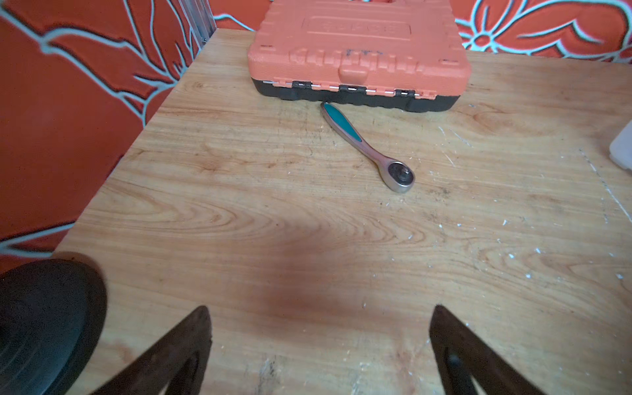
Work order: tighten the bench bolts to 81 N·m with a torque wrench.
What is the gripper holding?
The gripper isn't holding anything; its jaws are open and empty.

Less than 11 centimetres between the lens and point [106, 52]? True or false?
false

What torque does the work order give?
81 N·m

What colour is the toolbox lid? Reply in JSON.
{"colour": "red"}

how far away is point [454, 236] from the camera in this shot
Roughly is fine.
21 centimetres

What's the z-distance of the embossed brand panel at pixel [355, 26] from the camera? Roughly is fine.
29 centimetres

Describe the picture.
A ratchet lies on a wooden table in front of a closed plastic case, with a red wall bearing pale raised patterns behind and open gripper jaws in the foreground.

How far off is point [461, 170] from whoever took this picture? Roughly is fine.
25 centimetres

